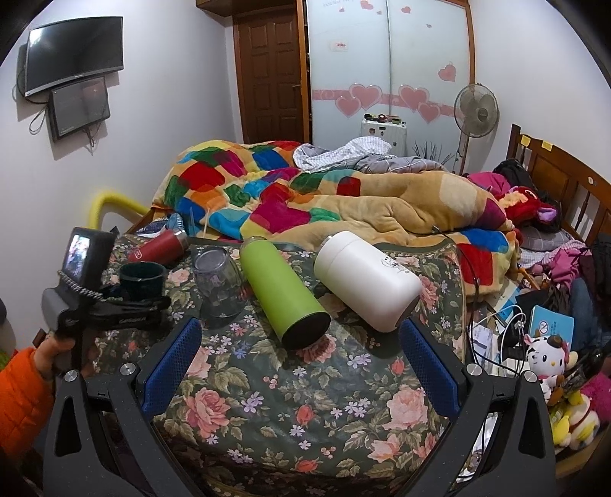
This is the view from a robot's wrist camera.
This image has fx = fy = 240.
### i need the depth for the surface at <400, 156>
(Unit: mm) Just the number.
1593

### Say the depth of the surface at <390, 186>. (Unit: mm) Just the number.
662

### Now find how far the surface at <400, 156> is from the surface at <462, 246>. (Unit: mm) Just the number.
1377

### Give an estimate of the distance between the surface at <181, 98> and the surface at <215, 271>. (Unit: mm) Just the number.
2056

